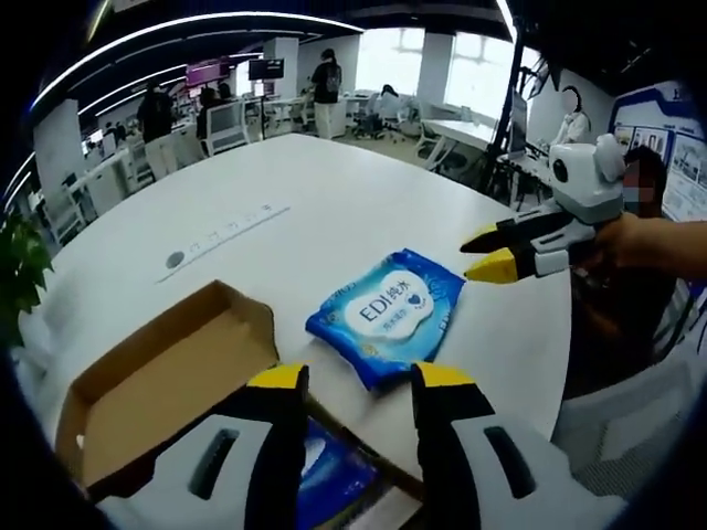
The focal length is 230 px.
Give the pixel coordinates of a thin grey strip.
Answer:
[224, 242]

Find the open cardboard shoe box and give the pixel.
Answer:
(166,381)

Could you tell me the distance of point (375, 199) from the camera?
1.616ft

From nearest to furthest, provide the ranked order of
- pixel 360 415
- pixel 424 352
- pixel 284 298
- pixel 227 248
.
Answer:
pixel 360 415 < pixel 424 352 < pixel 284 298 < pixel 227 248

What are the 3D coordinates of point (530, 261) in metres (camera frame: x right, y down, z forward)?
(0.138, -0.001, 0.154)

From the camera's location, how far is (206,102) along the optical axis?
1619 mm

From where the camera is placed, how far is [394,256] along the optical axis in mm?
308

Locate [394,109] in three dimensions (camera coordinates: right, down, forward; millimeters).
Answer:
(674, -3124, 4004)

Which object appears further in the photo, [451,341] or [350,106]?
[350,106]

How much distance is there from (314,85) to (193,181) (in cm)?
321.4

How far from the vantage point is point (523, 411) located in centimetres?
18.3

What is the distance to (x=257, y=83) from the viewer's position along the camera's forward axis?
2562 mm

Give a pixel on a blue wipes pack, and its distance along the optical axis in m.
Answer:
[387, 315], 0.241 m

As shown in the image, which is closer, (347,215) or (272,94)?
(347,215)

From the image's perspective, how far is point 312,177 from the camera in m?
0.560

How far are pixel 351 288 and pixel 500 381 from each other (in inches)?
8.46

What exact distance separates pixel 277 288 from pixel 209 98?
270.6 centimetres

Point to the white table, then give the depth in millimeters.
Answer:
[330, 200], 475 millimeters

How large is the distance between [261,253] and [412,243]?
0.816ft

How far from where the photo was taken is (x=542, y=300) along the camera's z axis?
31.2 cm

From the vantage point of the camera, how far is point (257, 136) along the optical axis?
3.395 m
